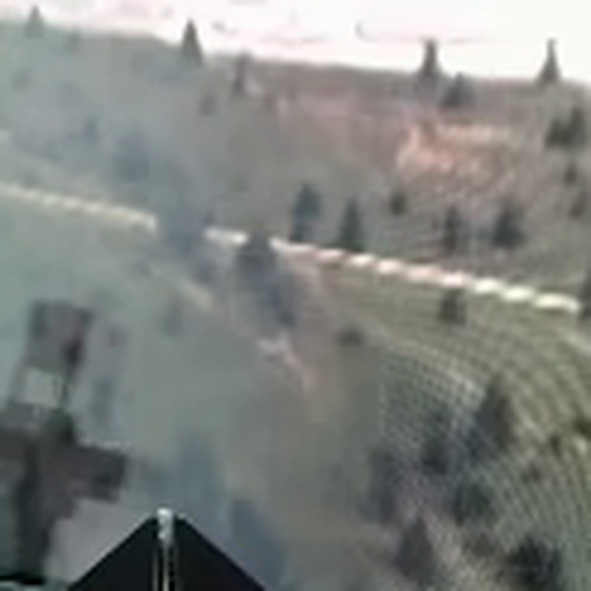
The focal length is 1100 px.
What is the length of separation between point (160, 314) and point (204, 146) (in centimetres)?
6.4

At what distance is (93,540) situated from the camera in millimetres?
424

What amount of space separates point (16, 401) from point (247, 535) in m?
0.119

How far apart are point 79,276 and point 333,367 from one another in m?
0.115

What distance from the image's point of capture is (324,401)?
1.253ft

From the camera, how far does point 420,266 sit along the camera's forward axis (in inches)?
14.47

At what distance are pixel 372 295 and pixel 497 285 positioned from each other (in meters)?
0.043

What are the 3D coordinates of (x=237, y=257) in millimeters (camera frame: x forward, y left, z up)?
(401, 21, 14)

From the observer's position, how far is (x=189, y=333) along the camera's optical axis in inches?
16.06

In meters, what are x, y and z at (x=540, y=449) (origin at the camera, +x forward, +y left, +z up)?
(0.348, -0.075, -0.048)

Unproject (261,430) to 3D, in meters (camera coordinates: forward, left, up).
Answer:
(0.392, 0.012, -0.048)

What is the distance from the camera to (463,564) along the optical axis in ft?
1.171

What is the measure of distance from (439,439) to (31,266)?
0.184 metres

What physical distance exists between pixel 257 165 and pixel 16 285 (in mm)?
119

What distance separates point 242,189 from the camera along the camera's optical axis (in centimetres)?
40.1

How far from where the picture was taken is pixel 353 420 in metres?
0.377

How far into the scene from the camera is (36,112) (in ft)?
1.467

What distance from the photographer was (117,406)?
422 millimetres
